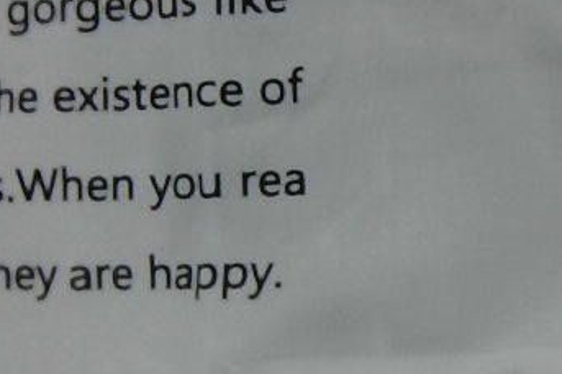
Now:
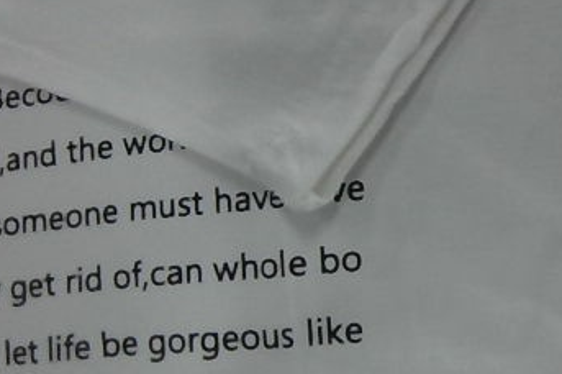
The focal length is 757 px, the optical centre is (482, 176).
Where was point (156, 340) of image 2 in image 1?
[18, 7]
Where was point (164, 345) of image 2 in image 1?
[28, 14]
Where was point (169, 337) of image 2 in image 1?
[35, 3]
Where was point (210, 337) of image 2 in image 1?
[88, 3]
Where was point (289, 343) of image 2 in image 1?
[190, 10]
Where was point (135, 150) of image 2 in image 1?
out of view
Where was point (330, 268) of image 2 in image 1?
out of view
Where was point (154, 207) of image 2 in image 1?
out of view
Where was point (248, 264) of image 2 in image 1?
out of view
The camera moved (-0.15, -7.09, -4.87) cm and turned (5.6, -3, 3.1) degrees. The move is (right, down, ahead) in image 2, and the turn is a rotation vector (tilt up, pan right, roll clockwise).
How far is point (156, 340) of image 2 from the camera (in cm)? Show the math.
In image 1: (18, 7)
Lens distortion: small
Corrected for the turn = (18, 7) rotated by (-5.6, 3, -3.1) degrees = (71, 110)
Disparity in y = 110 - 340 = -230 px
Pixels from centre = 110 - 176 = -66 px
Depth = (focal length * move down - pixels from centre * move ahead) / disparity = (757 * (-7.09) - (-66) * (-4.87)) / (-230) = (-5367.13 - 321.42) / (-230) = -5688.55 / (-230) = 24.7 cm
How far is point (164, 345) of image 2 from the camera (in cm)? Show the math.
In image 1: (28, 14)
Lens distortion: small
Corrected for the turn = (28, 14) rotated by (-5.6, 3, -3.1) degrees = (80, 116)
Disparity in y = 116 - 345 = -229 px
Pixels from centre = 116 - 176 = -60 px
Depth = (focal length * move down - pixels from centre * move ahead) / disparity = (757 * (-7.09) - (-60) * (-4.87)) / (-229) = (-5367.13 - 292.2) / (-229) = -5659.33 / (-229) = 24.7 cm
